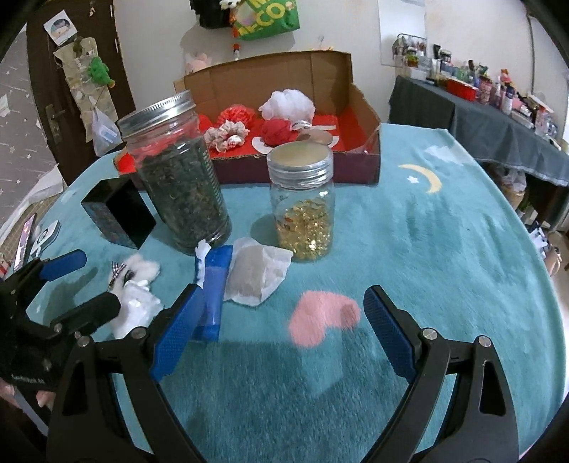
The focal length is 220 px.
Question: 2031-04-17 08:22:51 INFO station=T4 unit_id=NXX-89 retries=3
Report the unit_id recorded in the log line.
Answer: The unit_id is NXX-89.

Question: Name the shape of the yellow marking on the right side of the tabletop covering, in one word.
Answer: Crescent

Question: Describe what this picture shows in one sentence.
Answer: Black gripper parts frame a table with a light blue covering that holds two lidded jars, a small black box, some white and blue items, and an open box with red and white bunched items, with a cluttered dark-covered table behind.

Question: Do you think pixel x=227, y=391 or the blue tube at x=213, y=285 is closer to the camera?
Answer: Pixel x=227, y=391 is closer.

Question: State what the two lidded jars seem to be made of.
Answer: They seem to be made of clear glass with metal lids.

